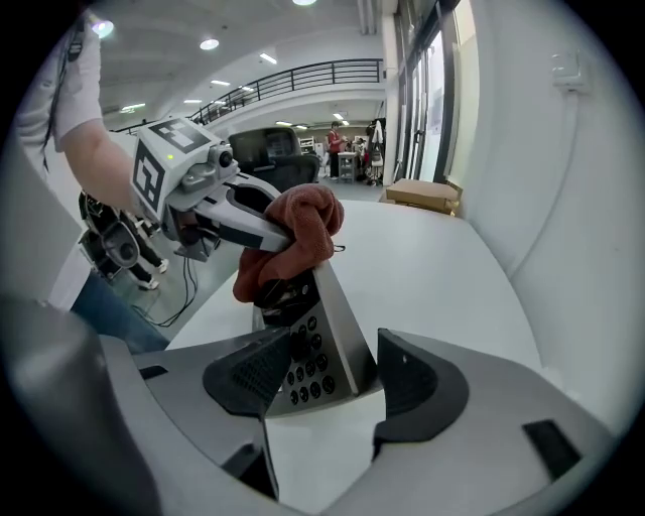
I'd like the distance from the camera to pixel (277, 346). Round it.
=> Estimated at 8 centimeters.
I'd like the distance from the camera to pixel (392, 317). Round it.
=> Estimated at 21 centimeters.
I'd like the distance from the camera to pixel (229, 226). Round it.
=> Estimated at 12 centimeters.
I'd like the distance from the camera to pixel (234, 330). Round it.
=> Estimated at 20 centimeters.
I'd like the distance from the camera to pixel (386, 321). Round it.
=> Estimated at 21 centimeters.
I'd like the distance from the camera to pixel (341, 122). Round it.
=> Estimated at 357 centimeters.
